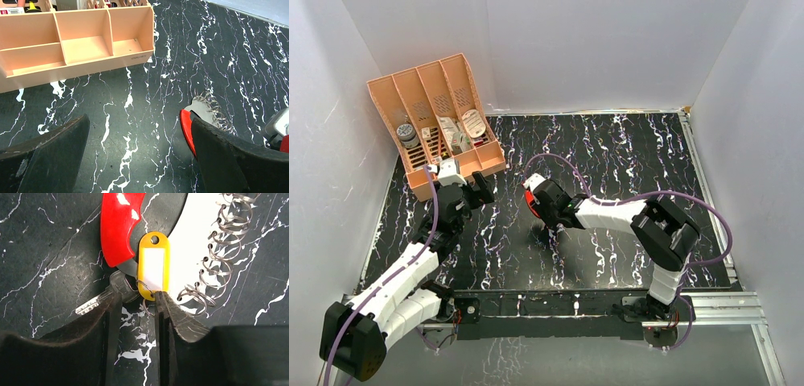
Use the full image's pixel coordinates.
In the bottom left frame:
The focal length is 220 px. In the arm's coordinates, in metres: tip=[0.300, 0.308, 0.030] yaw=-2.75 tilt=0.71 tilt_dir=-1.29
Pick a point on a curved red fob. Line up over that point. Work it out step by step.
Curved red fob: at (124, 202)
Going straight down, the gripper lands at: (137, 292)
Error right in the picture ≈ -0.008 m
Error up in the picture ≈ 0.062 m
Picture right, in the arm's axes = (cos(yaw), sin(yaw)) = (cos(-2.75), sin(-2.75)) = (-0.924, -0.382)
Picture up, in the arm's axes = (-sin(yaw), cos(yaw)) = (0.382, -0.924)
Move = error right × picture right + error up × picture up = -0.008 × (-0.924, -0.382) + 0.062 × (0.382, -0.924) = (0.031, -0.054) m
New position = tip + move = (0.300, 0.308) + (0.031, -0.054) = (0.331, 0.254) m
Distance to move = √(0.031² + (-0.054)²) = 0.062 m
Lined up before moving (within 0.02 m)? 0.062 ≥ 0.02, so no
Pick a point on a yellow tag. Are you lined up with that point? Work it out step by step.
Yellow tag: at (152, 265)
Going straight down, the gripper lands at: (137, 292)
Error right in the picture ≈ 0.011 m
Error up in the picture ≈ 0.019 m
Picture right, in the arm's axes = (cos(yaw), sin(yaw)) = (cos(-2.75), sin(-2.75)) = (-0.924, -0.382)
Picture up, in the arm's axes = (-sin(yaw), cos(yaw)) = (0.382, -0.924)
Move = error right × picture right + error up × picture up = 0.011 × (-0.924, -0.382) + 0.019 × (0.382, -0.924) = (-0.003, -0.022) m
New position = tip + move = (0.300, 0.308) + (-0.003, -0.022) = (0.297, 0.286) m
Distance to move = √((-0.003)² + (-0.022)²) = 0.022 m
Lined up (within 0.02 m)? 0.022 ≥ 0.02, so no
